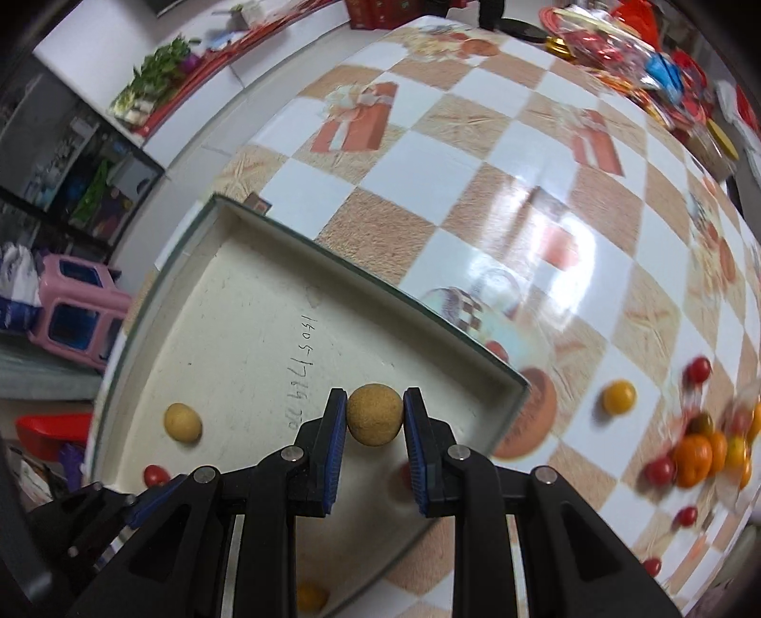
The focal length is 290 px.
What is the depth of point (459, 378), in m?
0.144
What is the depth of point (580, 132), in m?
0.162
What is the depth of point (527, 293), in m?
0.149
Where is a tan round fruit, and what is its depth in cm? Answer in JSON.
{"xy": [374, 410], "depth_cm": 11.1}
